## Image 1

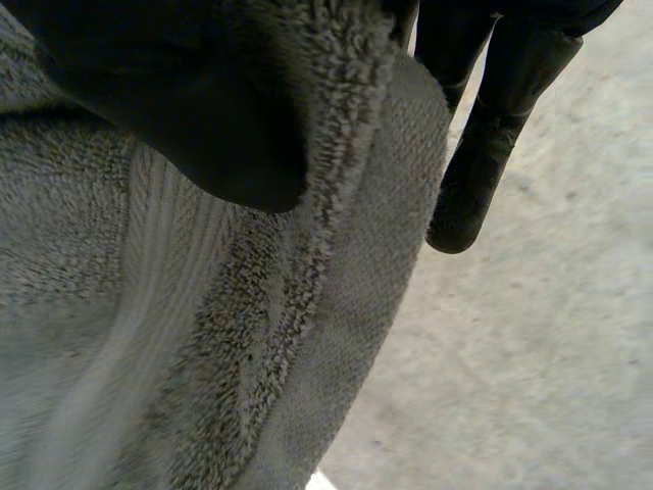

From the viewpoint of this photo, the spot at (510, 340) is 24 inches away.
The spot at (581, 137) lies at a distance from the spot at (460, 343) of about 14 inches.
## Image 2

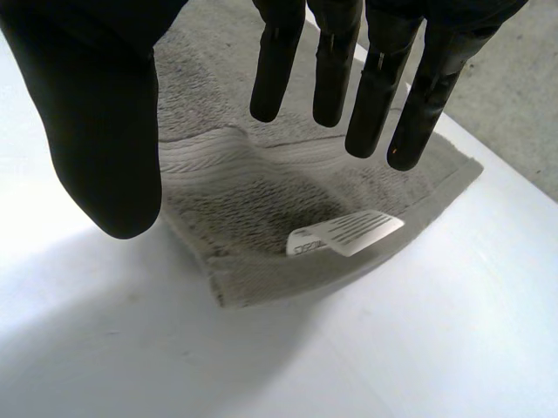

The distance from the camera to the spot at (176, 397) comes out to 4 inches.
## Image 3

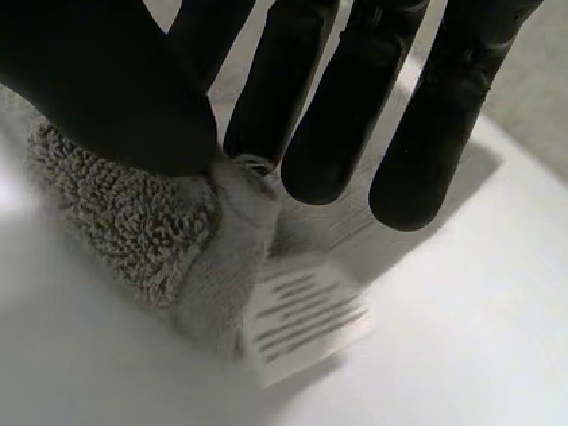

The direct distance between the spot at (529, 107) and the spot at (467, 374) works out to 18 inches.
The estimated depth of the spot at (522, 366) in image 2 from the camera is 8 inches.
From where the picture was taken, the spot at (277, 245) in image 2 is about 7 inches away.
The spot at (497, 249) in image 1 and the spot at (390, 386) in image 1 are 11 inches apart.
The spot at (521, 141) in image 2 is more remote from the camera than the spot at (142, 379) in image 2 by 17 inches.
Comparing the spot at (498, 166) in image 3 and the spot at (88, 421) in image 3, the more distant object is the spot at (498, 166) in image 3.
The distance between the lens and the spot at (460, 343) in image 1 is 25 inches.
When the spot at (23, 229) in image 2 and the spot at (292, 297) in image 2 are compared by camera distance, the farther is the spot at (292, 297) in image 2.
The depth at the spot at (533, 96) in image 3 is 22 inches.
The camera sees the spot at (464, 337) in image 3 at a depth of 9 inches.
